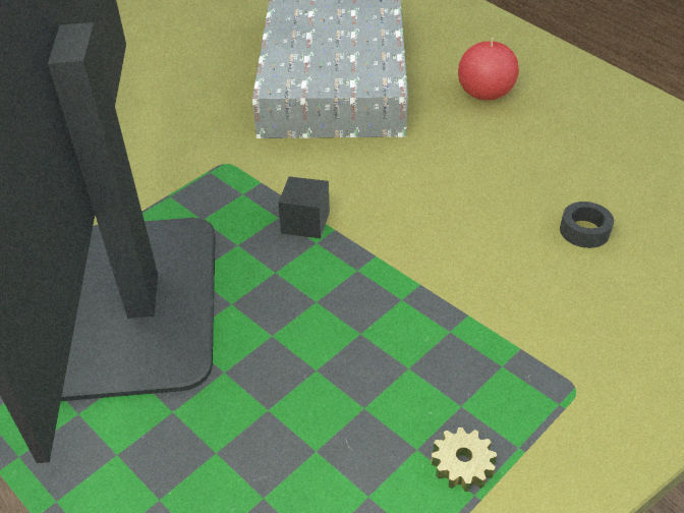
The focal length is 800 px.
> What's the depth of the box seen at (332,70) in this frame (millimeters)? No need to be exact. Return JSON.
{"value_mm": 949}
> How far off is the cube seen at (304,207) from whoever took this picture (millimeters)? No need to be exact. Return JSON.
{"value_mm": 799}
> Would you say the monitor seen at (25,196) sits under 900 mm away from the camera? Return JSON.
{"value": true}
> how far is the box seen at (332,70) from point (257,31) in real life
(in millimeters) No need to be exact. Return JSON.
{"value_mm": 238}
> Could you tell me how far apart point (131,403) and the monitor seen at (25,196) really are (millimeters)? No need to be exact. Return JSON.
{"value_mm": 257}
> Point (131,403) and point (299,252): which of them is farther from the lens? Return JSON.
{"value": "point (299,252)"}
